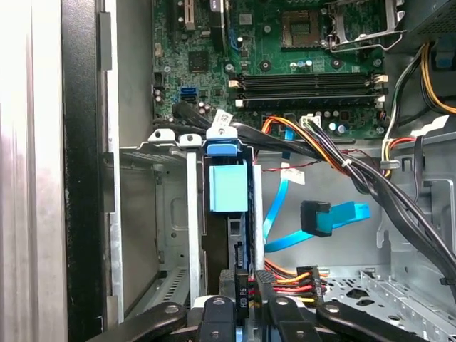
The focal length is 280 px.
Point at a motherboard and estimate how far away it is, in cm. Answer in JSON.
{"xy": [255, 60], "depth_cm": 30.0}
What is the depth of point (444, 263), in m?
0.18
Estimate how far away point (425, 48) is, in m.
0.28
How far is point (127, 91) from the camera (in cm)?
22.8
